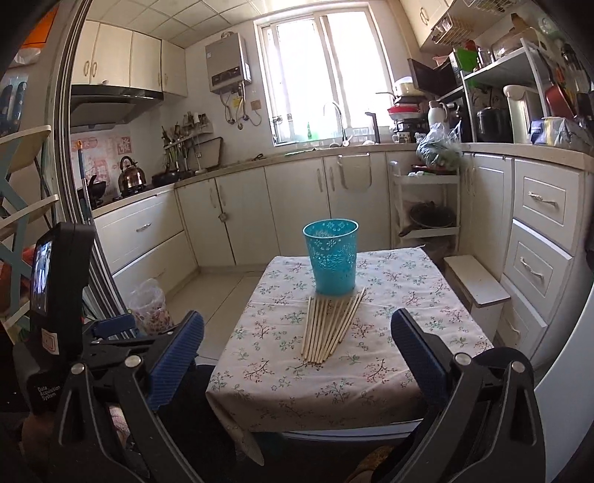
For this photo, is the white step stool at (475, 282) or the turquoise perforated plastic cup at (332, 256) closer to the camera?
the turquoise perforated plastic cup
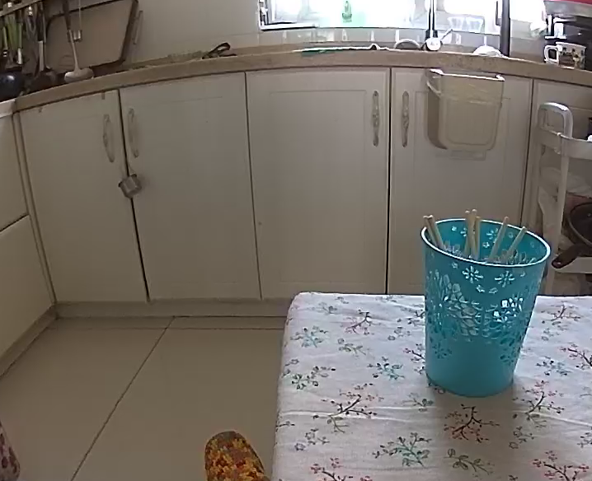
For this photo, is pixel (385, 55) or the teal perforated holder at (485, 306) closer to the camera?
the teal perforated holder at (485, 306)
